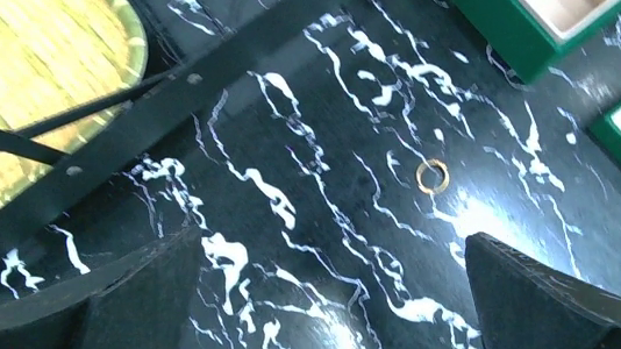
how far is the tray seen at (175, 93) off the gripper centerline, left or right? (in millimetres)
left by 102mm
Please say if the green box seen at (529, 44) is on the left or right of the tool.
right
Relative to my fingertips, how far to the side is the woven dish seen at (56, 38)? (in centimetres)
left by 20.3cm
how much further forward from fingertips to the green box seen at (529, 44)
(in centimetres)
16.9cm
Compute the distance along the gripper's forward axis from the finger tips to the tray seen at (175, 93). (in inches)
5.6in
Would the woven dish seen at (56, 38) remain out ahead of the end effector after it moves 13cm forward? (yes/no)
yes
